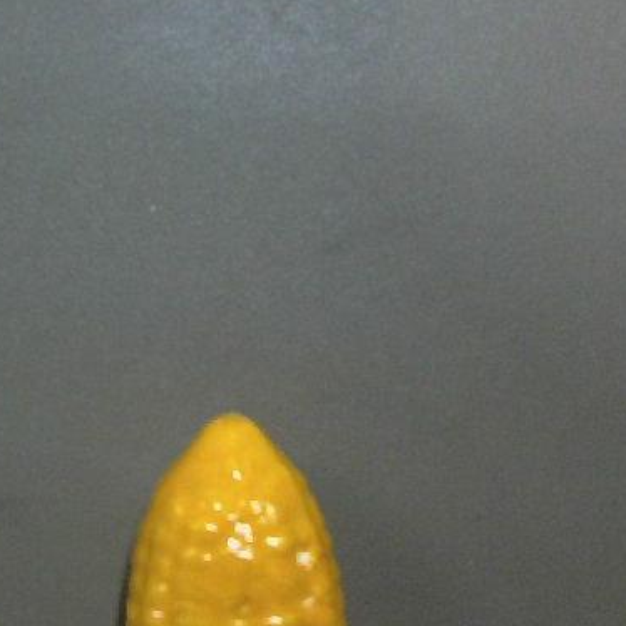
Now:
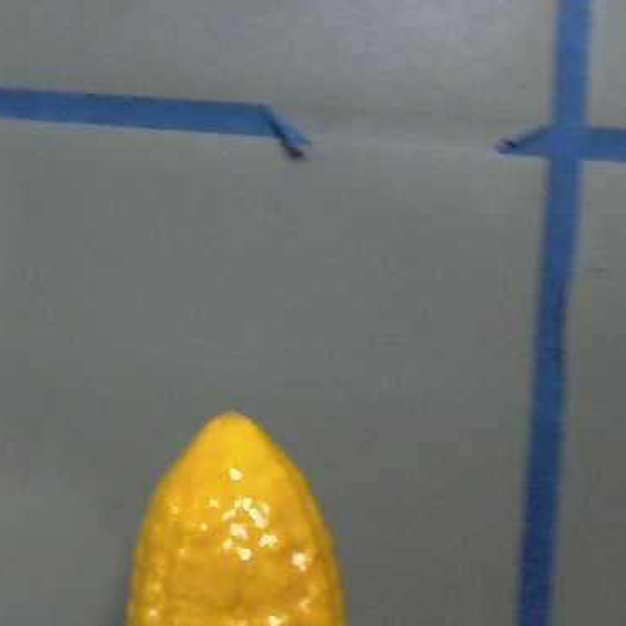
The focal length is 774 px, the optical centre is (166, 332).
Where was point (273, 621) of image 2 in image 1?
moved
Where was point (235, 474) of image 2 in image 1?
moved
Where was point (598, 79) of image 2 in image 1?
out of view
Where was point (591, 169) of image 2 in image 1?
out of view
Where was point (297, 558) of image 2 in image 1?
moved
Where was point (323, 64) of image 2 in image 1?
out of view
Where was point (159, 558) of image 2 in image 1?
moved
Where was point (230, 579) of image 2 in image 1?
moved
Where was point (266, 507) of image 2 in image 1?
moved
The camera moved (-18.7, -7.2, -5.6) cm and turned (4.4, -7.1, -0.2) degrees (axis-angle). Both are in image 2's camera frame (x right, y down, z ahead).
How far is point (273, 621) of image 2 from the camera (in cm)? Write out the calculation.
Match in image 1: it moved, so can't triangulate
Depth by eye ≈ 13.5 cm
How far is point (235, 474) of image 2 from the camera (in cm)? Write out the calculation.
Match in image 1: it moved, so can't triangulate
Depth by eye ≈ 14.5 cm
